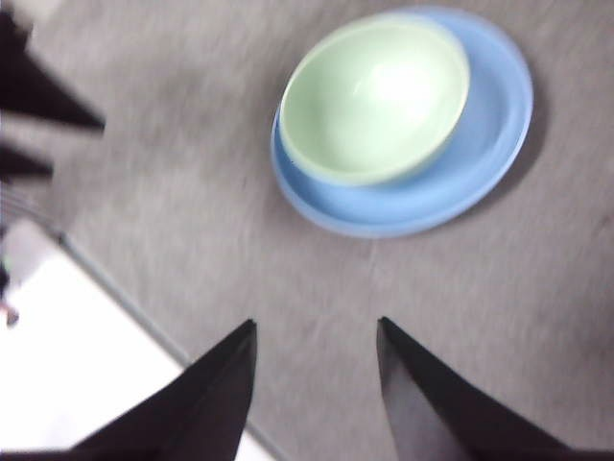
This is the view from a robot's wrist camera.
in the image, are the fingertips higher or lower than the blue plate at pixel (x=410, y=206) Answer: lower
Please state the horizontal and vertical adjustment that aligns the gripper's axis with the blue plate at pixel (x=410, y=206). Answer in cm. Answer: right by 7.1, down by 2.9
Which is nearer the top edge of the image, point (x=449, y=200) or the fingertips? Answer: point (x=449, y=200)
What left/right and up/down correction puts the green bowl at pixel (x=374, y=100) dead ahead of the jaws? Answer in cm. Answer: right by 5.0, up by 4.2
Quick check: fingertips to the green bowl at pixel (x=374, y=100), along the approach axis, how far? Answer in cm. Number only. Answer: 27.1
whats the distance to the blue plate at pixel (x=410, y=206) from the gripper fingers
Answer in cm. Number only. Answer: 21.7
